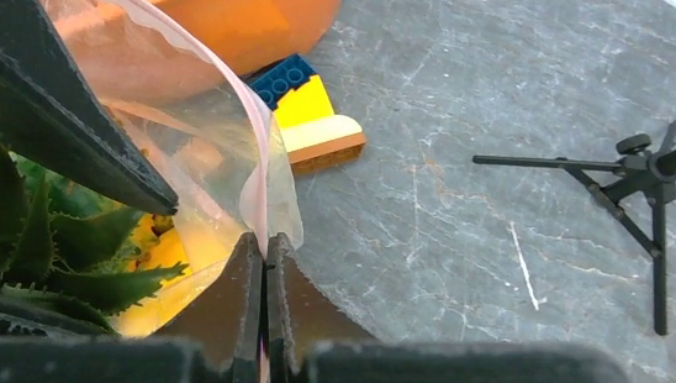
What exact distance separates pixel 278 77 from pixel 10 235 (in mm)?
325

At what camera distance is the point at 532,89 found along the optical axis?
0.489 meters

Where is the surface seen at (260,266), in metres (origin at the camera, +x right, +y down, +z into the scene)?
(-0.018, 0.017, 0.120)

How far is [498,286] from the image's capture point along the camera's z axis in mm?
425

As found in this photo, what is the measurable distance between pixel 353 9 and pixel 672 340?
0.369 m

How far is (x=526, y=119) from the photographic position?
1.568ft

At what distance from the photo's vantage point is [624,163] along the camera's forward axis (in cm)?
40.0

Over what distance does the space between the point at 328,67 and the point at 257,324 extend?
39.9 cm

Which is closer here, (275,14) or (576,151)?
(275,14)

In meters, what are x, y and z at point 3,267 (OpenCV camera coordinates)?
(-0.088, 0.020, 0.130)

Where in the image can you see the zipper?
[262, 180]

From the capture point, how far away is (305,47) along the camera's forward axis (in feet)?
1.454

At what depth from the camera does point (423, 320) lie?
0.407 meters

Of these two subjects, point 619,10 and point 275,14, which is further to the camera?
point 619,10

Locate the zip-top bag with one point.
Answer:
[110, 72]

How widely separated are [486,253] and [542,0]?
10.17 inches

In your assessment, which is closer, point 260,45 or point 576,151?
point 260,45

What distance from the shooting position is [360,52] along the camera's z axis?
476 mm

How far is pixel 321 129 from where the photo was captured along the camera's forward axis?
41.0 centimetres
